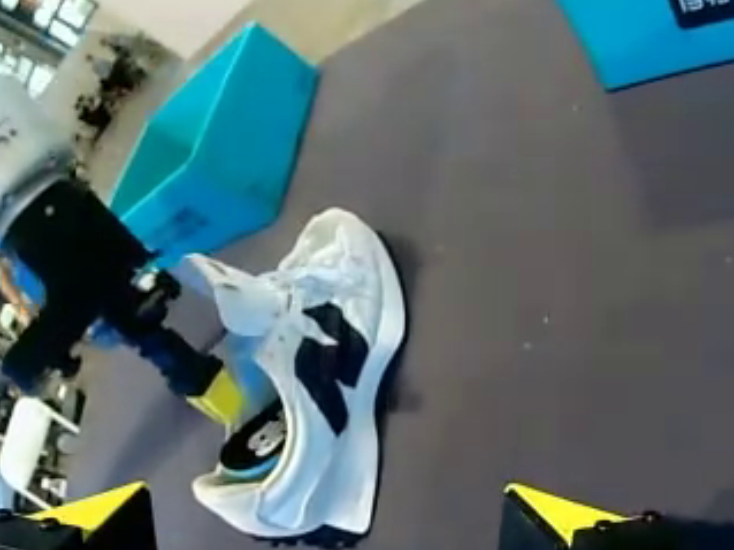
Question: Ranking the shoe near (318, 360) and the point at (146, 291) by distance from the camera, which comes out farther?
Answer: The shoe near (318, 360)

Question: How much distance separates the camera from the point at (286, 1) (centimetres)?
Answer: 431.1 centimetres

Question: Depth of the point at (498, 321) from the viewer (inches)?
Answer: 13.2 inches

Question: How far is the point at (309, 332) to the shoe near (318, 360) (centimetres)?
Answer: 2.3 centimetres

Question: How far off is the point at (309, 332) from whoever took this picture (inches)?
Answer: 13.5 inches

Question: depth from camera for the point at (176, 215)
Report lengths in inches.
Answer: 24.5 inches

